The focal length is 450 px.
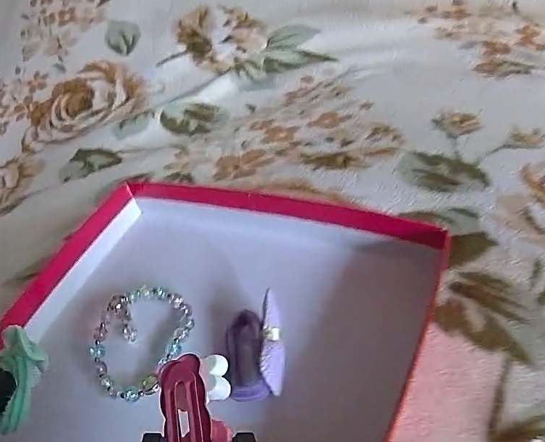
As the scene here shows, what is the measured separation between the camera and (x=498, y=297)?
0.208 metres

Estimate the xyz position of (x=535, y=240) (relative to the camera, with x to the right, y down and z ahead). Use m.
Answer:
(0.152, 0.002, 0.227)

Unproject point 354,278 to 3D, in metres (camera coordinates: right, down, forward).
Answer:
(0.043, 0.028, 0.229)

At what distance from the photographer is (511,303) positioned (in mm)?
204

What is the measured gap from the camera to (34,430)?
0.622 feet

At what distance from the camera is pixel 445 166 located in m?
0.289

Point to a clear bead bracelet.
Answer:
(142, 342)

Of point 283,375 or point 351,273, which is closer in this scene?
point 283,375

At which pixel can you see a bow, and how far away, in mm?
[19, 378], 144 mm

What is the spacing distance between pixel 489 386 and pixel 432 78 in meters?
0.292

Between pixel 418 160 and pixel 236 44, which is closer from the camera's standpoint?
pixel 418 160

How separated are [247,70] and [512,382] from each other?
1.254 feet

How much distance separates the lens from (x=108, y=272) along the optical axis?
0.272m

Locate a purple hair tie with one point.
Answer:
[258,356]

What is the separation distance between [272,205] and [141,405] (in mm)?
132

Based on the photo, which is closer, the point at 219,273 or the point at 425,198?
the point at 219,273

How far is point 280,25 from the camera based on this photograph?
1.471ft

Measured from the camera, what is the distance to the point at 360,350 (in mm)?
196

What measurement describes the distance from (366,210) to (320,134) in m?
0.144

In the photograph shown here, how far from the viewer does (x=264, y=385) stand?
18.2 cm
